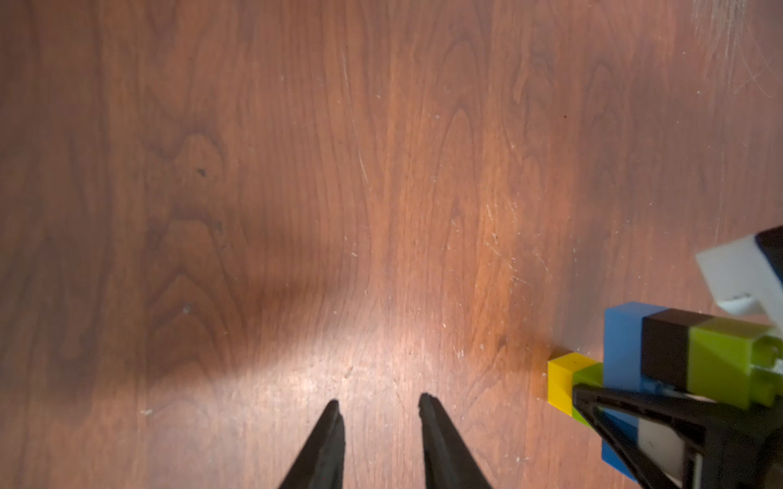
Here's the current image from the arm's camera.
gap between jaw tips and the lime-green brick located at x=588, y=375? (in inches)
6.6

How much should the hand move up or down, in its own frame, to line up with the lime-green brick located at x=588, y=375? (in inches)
down 2.8

